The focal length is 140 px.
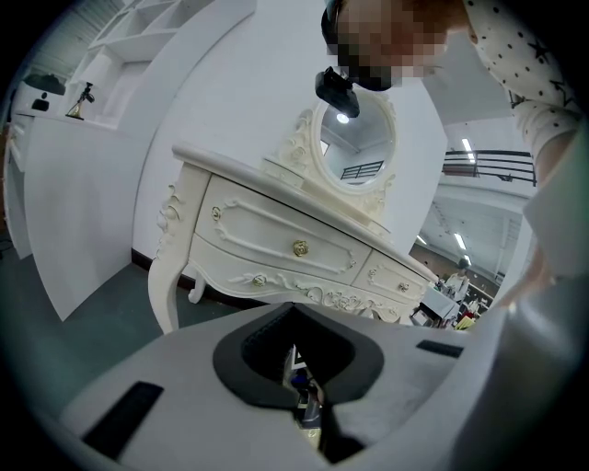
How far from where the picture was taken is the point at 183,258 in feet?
0.807

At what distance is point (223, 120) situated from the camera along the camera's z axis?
19.47 inches

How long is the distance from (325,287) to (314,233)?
0.153 metres

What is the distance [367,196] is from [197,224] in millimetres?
776

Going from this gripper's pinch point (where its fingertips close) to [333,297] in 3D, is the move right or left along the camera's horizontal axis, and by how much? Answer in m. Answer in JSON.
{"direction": "right", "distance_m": 0.099}

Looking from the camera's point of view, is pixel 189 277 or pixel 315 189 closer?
pixel 315 189

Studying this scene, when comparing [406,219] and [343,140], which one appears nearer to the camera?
[343,140]

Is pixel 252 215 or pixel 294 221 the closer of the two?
pixel 252 215

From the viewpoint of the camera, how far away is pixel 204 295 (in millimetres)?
723

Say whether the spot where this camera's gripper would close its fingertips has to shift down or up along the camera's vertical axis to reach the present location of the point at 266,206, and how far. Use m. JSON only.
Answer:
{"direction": "up", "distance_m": 0.101}

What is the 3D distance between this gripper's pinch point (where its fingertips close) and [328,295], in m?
0.266

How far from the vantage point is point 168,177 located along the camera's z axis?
521mm

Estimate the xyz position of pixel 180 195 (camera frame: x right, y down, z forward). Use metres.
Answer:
(-0.202, -0.072, 0.206)

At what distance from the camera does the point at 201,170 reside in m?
0.205

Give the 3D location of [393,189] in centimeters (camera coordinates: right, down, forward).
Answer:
(60.9, -28.3, 72.1)

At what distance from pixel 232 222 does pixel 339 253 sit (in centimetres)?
23.3

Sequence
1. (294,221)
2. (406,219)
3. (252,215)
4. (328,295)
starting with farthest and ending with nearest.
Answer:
(406,219) → (328,295) → (294,221) → (252,215)

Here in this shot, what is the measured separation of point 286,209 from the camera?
9.26 inches

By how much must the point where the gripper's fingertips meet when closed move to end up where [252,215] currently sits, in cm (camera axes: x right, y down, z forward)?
(-7.5, -8.6, 11.5)

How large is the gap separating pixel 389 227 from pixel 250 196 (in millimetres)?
911

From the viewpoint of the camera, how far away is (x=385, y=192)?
28.01 inches

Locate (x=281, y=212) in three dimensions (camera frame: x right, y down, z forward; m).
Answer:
(-0.021, -0.040, 0.234)

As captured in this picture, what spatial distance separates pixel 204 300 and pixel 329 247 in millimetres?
820

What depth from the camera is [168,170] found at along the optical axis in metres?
0.511

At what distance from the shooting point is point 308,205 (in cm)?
23.2

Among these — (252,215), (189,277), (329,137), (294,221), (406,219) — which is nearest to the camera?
(252,215)

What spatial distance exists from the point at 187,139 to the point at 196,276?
66.7cm
